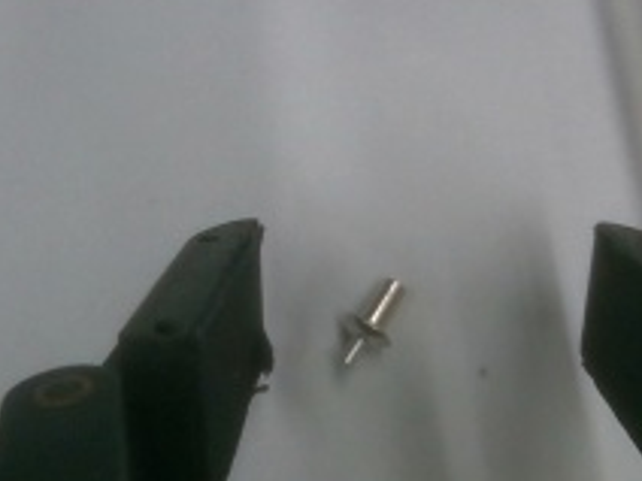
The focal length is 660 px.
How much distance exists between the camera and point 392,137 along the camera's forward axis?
4.85 inches

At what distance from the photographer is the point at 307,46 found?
4.98 inches

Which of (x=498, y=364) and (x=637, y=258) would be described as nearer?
(x=637, y=258)

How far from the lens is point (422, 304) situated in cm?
11.9

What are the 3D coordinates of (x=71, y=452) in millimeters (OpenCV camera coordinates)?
(-21, 18, 57)

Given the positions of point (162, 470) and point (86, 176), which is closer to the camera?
point (162, 470)

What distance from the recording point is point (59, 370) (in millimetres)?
67

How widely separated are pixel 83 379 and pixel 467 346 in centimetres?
7.2

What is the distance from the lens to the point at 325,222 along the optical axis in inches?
4.80

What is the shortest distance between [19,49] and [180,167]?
0.130 feet

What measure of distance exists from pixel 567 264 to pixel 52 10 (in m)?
0.110

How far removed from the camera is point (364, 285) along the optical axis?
120mm

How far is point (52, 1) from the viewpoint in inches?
5.15

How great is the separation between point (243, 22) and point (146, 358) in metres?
0.082

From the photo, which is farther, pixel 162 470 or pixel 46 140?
pixel 46 140

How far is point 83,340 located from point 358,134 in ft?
0.206

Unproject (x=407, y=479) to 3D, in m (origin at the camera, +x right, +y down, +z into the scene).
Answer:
(0.015, 0.042, 0.115)

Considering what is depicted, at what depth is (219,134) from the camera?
0.126 m

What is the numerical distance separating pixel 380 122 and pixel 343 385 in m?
0.049

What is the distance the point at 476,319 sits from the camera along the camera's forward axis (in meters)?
0.118

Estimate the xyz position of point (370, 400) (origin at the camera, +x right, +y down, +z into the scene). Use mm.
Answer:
(9, 29, 118)
